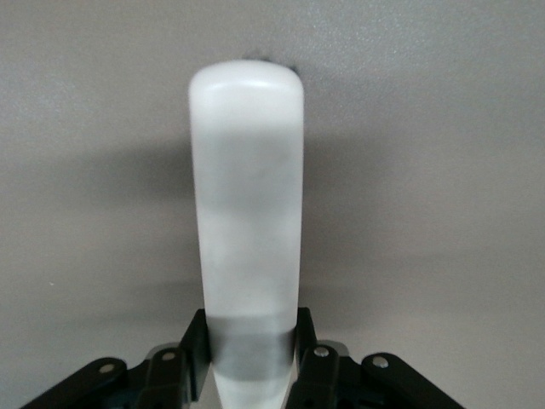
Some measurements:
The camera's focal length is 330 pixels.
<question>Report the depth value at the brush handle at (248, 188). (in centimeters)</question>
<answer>approx. 11.8 cm</answer>
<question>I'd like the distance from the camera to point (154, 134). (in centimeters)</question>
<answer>approx. 16.4 cm</answer>
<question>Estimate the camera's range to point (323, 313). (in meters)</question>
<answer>approx. 0.190 m</answer>
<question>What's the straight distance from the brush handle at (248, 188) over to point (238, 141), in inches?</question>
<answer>approx. 0.7 in</answer>
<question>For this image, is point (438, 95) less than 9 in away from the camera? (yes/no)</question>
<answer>yes</answer>
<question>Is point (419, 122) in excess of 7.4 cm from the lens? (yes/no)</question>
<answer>yes</answer>
